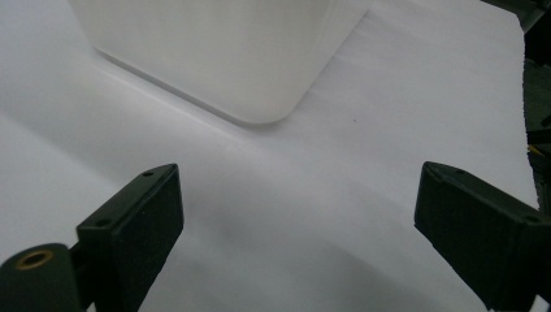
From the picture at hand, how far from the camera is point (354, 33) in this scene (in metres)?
0.235

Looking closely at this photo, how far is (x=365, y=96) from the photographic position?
185mm

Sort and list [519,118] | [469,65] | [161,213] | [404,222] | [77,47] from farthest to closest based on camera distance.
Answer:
1. [469,65]
2. [519,118]
3. [77,47]
4. [404,222]
5. [161,213]

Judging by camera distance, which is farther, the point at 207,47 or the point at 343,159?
the point at 343,159

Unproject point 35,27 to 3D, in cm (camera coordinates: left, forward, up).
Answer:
(14.4, 17.0, 7.7)

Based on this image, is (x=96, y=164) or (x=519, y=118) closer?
(x=96, y=164)

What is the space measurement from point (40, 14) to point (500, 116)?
0.315 m

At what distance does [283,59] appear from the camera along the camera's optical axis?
112 millimetres

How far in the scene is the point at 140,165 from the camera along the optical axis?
0.413 feet

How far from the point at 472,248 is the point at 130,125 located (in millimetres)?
144

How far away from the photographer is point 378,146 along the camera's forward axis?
0.159m

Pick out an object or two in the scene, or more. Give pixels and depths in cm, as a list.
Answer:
- plastic tub (215,52): 11.7 cm

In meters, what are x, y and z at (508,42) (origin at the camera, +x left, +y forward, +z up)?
(-0.232, 0.278, 0.113)

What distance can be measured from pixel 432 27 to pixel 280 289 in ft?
0.923

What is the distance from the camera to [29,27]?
0.168 metres

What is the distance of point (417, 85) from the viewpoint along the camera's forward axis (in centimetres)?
20.4

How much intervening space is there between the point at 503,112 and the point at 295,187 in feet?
0.577

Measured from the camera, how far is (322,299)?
0.105 m
